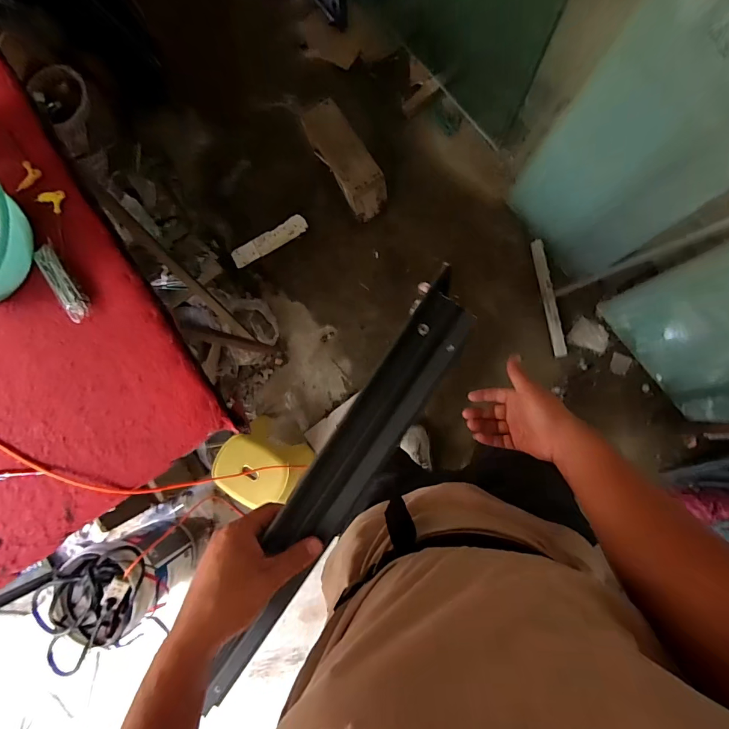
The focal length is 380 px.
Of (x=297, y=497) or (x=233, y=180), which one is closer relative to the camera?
(x=297, y=497)

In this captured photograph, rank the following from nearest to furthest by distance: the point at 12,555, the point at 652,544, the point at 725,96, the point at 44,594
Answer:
the point at 652,544 < the point at 12,555 < the point at 725,96 < the point at 44,594

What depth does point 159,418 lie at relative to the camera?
0.719m

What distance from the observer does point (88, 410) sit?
73.5 cm

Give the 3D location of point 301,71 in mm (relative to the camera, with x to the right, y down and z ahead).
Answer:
(-277, -1280, 1638)

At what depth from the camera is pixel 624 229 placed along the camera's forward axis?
4.021ft

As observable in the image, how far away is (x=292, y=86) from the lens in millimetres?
1666

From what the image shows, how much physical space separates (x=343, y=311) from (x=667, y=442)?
129.4 cm

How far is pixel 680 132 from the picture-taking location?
3.133ft

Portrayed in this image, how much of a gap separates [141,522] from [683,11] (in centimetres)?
222.5

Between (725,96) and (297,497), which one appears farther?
(725,96)

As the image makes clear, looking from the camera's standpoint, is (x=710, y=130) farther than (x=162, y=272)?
No

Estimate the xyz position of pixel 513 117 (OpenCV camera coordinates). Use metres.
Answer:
(0.543, -0.897, 1.363)

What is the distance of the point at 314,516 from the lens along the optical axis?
0.396m

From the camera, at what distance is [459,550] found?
36.7 cm

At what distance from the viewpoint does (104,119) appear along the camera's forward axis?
4.581ft

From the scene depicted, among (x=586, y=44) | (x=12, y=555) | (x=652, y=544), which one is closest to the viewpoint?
(x=652, y=544)

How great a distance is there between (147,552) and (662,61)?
6.573 ft

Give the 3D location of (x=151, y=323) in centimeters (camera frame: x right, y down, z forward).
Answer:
(-41.6, -8.1, 73.4)

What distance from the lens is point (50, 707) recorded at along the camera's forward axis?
5.155ft

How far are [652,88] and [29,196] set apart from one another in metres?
1.485

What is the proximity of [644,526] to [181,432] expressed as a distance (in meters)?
0.709

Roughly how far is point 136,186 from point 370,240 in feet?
2.858
